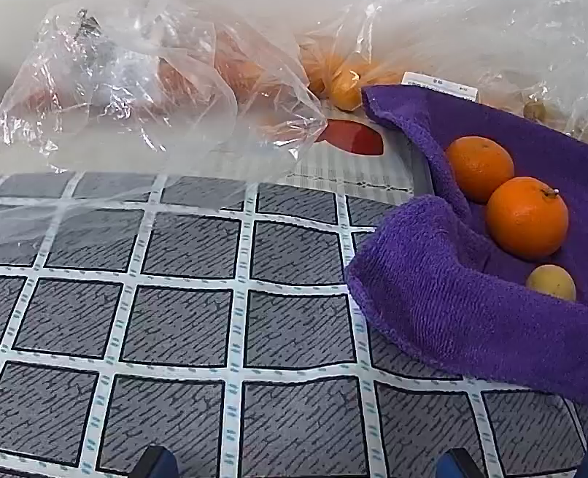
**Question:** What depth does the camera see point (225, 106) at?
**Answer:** about 0.228 m

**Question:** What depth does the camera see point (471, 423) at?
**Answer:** about 0.130 m

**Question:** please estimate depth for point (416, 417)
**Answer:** about 0.131 m

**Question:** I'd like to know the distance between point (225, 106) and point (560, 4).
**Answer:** about 0.326 m

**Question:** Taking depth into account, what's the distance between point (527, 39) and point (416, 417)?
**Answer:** about 0.360 m

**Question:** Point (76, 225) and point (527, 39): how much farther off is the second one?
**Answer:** about 0.159 m

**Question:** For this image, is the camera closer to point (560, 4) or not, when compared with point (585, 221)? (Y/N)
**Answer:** N

